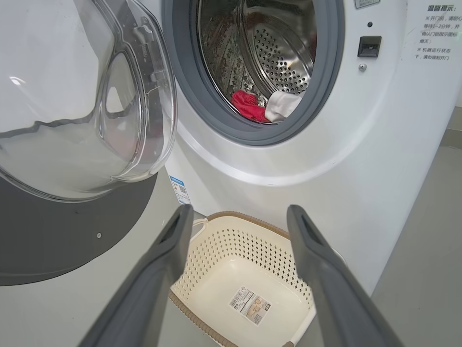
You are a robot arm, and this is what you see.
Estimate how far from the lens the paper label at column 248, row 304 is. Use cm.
54.0 centimeters
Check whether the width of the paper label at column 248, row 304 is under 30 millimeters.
no
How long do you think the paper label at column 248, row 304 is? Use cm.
8.2 centimeters
